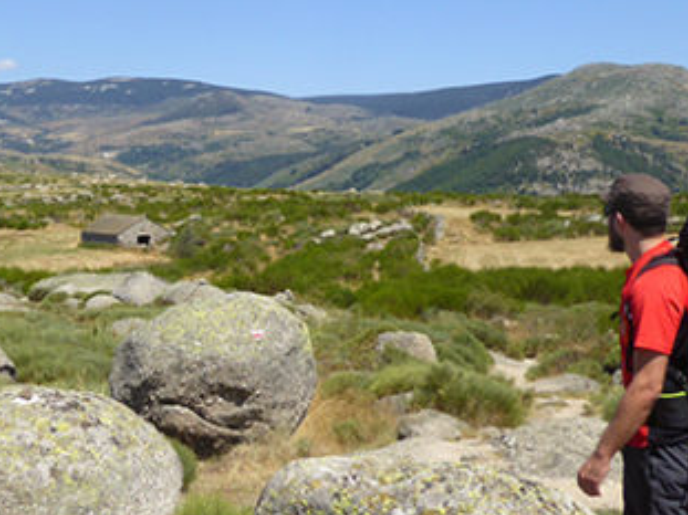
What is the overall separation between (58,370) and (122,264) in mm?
29642

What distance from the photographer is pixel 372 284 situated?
32402 mm

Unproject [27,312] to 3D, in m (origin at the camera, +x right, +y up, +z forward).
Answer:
(-10.00, -1.78, 25.27)

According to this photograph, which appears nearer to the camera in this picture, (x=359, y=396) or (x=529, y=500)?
(x=529, y=500)

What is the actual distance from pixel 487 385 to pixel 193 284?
18.6 metres

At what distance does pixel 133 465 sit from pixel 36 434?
0.76m

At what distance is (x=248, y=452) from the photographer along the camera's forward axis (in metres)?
10.4

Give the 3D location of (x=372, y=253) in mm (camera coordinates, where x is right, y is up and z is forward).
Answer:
(1121, 192, 39889)

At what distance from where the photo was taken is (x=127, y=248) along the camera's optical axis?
48731 mm

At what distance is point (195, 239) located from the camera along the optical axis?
48.5 meters

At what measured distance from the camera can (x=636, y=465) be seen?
4954mm

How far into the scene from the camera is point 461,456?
36.3 feet

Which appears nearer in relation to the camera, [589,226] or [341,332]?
[341,332]

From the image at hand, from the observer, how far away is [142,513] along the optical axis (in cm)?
587

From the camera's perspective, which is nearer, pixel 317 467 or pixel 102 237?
pixel 317 467

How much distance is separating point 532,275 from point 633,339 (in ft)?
89.1

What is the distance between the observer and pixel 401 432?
492 inches

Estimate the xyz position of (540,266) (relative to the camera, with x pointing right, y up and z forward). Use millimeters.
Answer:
(7880, -369, 36800)

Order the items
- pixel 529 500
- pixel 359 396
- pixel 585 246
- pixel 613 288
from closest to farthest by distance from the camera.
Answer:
pixel 529 500 < pixel 359 396 < pixel 613 288 < pixel 585 246

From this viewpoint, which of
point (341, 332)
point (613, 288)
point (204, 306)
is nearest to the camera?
point (204, 306)

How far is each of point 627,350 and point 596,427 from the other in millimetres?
8044

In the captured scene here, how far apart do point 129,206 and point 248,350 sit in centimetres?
5934

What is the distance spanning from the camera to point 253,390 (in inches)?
417
